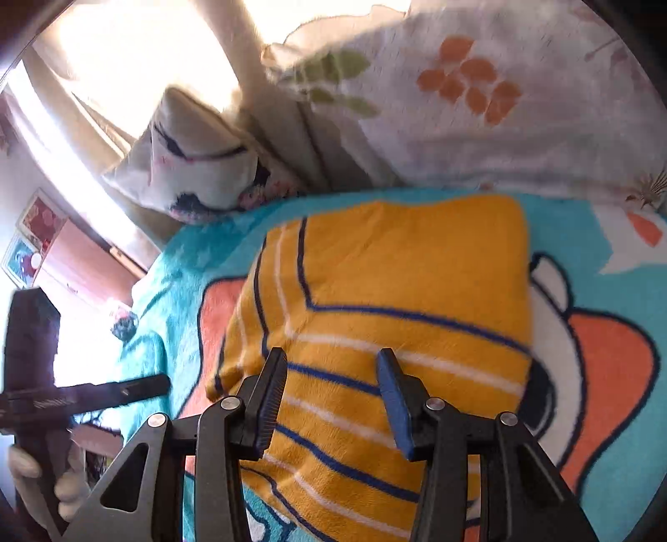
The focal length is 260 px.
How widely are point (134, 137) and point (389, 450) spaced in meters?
0.639

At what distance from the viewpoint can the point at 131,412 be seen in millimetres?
310

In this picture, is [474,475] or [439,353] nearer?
[474,475]

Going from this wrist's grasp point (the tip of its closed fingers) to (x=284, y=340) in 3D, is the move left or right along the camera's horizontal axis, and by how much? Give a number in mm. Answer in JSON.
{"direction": "left", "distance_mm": 31}

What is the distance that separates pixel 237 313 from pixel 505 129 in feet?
0.868

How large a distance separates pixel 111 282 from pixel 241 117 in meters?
1.654

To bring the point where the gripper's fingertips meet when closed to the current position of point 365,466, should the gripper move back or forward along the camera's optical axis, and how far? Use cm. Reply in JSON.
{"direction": "back", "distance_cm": 2.5}

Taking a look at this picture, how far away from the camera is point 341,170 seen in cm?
34.8

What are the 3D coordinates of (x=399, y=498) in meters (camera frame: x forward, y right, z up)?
(0.088, 0.033, -0.101)

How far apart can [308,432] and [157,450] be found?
0.095 meters

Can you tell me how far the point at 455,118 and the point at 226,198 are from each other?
12.90 inches

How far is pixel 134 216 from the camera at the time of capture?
0.520m

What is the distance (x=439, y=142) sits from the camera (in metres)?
0.188

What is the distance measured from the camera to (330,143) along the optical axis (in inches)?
11.94

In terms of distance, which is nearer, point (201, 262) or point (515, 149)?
point (515, 149)

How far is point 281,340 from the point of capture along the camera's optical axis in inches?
6.69

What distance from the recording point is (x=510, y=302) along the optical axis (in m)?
0.121

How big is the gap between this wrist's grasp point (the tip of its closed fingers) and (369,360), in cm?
2.1

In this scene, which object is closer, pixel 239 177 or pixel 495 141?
pixel 495 141

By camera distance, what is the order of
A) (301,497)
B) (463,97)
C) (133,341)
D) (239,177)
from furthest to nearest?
(133,341) → (239,177) → (463,97) → (301,497)

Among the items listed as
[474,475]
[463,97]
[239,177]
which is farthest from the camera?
[239,177]

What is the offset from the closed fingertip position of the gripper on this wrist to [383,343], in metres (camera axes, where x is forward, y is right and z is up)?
(0.006, 0.028, 0.005)

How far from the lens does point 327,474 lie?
110 millimetres

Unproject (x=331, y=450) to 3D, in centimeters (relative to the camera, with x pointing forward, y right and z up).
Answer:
(11.6, 0.1, -8.7)

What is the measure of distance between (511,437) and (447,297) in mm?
91

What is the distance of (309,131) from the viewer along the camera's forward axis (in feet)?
0.979

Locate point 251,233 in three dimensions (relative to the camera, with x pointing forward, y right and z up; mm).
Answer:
(381, -123, 82)
